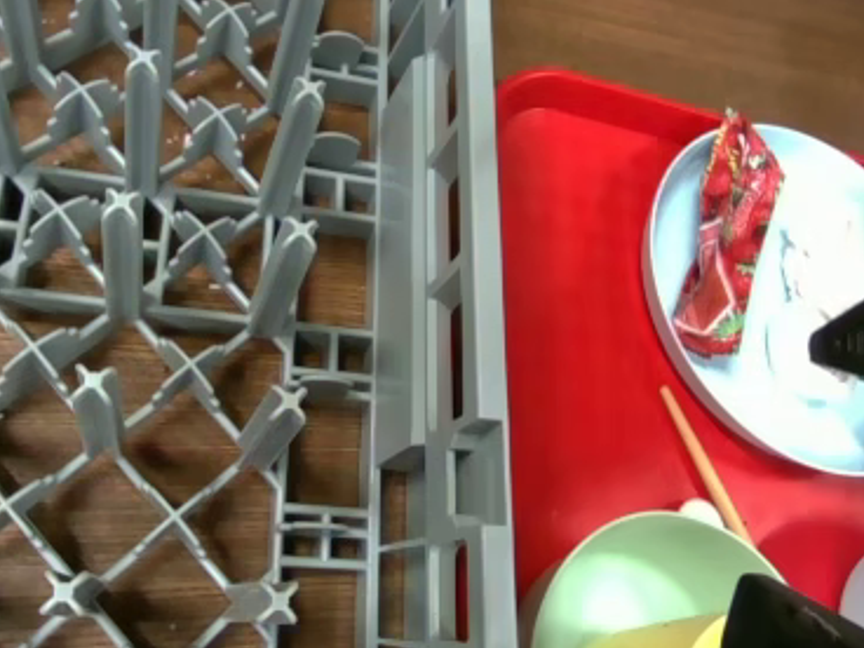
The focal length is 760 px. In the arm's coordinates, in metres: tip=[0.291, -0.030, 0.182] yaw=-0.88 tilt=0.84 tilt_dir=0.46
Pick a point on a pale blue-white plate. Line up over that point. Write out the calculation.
Pale blue-white plate: at (860, 433)
Where the gripper would land: (222, 621)
Offset right in the image ~ 0.301 m
Offset up in the image ~ 0.089 m
Image right, in the arm's axes = (cos(yaw), sin(yaw)) = (cos(-0.88), sin(-0.88)) = (0.637, -0.771)
Image up, in the arm's axes = (-sin(yaw), cos(yaw)) = (0.771, 0.637)
Move = offset right * image right + offset up * image up = 0.301 * (0.637, -0.771) + 0.089 * (0.771, 0.637) = (0.260, -0.175) m
New position = tip + move = (0.291, -0.030) + (0.260, -0.175) = (0.551, -0.205) m
Distance to move = sqrt(0.260**2 + (-0.175)**2) = 0.313 m
Lined up to begin with (within 0.02 m)? 0.313 >= 0.02, so no
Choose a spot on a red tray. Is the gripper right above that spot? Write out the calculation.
Red tray: at (595, 135)
Where the gripper would land: (222, 621)
Offset right in the image ~ 0.173 m
Offset up in the image ~ 0.237 m
Image right, in the arm's axes = (cos(yaw), sin(yaw)) = (cos(-0.88), sin(-0.88)) = (0.637, -0.771)
Image up, in the arm's axes = (-sin(yaw), cos(yaw)) = (0.771, 0.637)
Move = offset right * image right + offset up * image up = 0.173 * (0.637, -0.771) + 0.237 * (0.771, 0.637) = (0.293, 0.018) m
New position = tip + move = (0.291, -0.030) + (0.293, 0.018) = (0.584, -0.012) m
Distance to move = sqrt(0.293**2 + 0.018**2) = 0.294 m
Lined up (within 0.02 m)? 0.294 >= 0.02, so no
